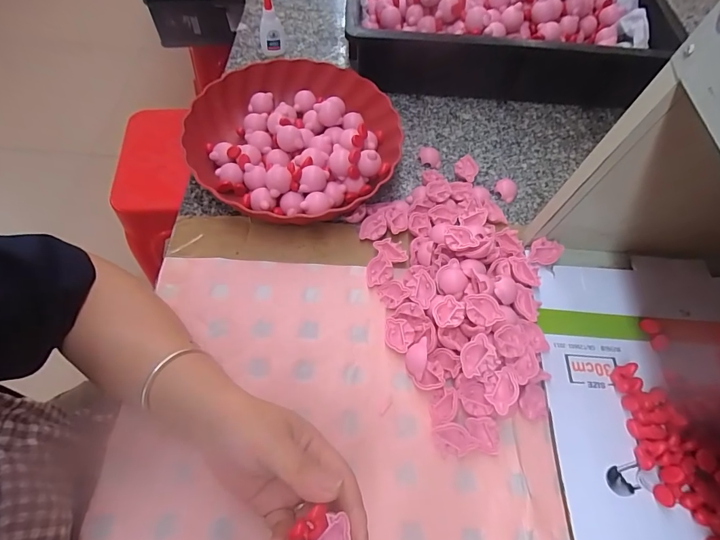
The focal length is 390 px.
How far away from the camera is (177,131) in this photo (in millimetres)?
802

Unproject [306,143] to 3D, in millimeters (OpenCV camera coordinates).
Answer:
(-60, -142, 432)

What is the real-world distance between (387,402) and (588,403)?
18.0cm

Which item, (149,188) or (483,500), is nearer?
(483,500)

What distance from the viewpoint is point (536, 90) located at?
20.82 inches

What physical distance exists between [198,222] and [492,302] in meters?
0.31

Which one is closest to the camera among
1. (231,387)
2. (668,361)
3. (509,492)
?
(231,387)

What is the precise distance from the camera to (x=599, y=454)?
0.33 meters

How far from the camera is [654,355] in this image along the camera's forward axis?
14.57 inches

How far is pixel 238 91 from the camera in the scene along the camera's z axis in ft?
1.52

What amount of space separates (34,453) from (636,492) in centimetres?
44.9

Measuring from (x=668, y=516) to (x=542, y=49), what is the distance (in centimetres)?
49.2

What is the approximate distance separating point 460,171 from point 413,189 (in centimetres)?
6.4

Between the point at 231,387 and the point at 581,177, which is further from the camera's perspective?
the point at 581,177

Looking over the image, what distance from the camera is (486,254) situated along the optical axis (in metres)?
0.39

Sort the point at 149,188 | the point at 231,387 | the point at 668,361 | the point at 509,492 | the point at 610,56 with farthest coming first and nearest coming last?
the point at 149,188 > the point at 610,56 > the point at 668,361 > the point at 509,492 > the point at 231,387

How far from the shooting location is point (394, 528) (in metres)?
0.30

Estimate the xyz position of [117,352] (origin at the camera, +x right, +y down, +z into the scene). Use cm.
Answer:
(-18.6, 6.3, 29.5)

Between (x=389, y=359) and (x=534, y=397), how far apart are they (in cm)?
13.4

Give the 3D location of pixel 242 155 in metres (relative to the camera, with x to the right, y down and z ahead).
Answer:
(-0.131, -0.127, 0.427)

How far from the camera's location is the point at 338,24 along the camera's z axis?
1.951 feet

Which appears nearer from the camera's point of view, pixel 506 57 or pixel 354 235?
pixel 354 235

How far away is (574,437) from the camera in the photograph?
331 millimetres
